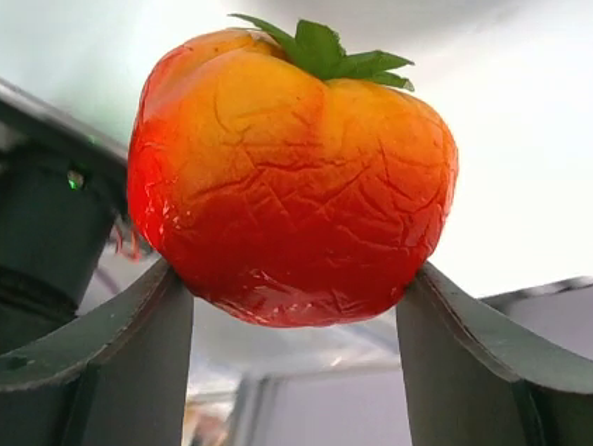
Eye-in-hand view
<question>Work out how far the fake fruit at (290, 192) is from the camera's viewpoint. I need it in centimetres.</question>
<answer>Looks like 10.2 centimetres.</answer>
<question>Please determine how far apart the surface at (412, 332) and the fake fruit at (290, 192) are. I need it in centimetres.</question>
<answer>4.5 centimetres</answer>
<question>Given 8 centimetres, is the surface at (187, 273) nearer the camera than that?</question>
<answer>No.</answer>
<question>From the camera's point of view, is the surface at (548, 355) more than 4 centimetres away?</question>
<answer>Yes.</answer>
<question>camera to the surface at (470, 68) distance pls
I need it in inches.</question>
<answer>Looks like 7.3 inches.</answer>
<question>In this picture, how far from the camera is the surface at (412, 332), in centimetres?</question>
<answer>12.2 centimetres.</answer>
